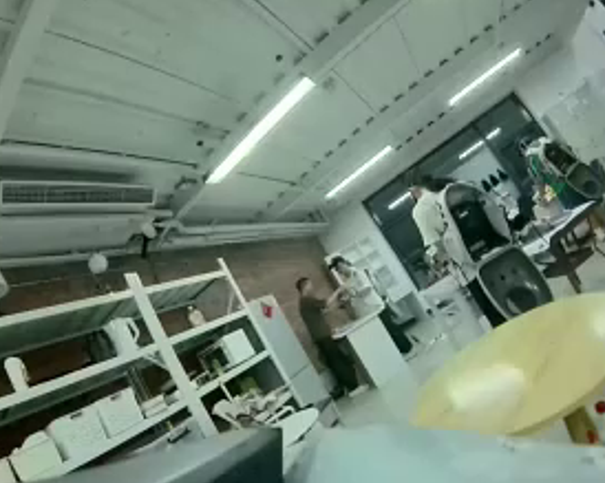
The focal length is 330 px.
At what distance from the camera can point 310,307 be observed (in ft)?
12.839

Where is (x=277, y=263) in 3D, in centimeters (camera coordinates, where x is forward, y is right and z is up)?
(501.5, -38.7, -33.4)

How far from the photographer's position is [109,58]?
5.529ft

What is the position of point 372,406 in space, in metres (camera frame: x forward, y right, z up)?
(3.001, 0.689, -1.628)

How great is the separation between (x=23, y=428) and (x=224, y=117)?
2.810 meters

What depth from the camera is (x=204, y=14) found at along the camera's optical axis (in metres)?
1.787

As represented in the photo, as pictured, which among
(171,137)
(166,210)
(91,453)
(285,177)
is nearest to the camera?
(91,453)

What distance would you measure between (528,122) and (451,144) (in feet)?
4.247

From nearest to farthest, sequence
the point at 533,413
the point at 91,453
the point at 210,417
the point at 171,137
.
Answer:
the point at 533,413 < the point at 91,453 < the point at 210,417 < the point at 171,137

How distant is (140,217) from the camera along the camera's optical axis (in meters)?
2.767

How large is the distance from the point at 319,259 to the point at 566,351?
213.00 inches

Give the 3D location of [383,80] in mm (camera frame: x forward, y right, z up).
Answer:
(3565, 912, 1847)

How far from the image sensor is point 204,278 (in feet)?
9.321

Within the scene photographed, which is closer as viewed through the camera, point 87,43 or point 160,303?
point 87,43

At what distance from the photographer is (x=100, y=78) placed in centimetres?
176.1

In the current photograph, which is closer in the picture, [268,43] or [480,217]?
[480,217]

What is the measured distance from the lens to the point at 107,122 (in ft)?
6.851

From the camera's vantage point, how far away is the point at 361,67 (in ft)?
10.282

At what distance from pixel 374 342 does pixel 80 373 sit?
114.97 inches

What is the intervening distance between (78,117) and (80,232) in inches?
37.99

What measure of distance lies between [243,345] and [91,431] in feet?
4.681

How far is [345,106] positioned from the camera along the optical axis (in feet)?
12.141

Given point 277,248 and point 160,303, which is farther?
point 277,248
